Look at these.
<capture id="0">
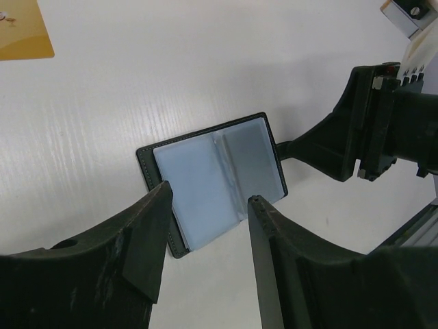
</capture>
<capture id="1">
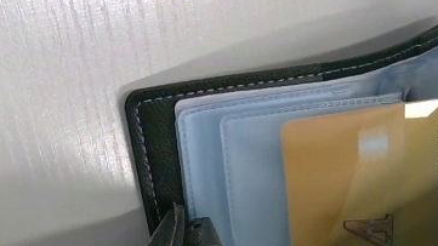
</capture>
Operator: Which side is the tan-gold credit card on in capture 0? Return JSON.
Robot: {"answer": "left"}
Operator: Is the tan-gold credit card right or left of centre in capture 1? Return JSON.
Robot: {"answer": "right"}
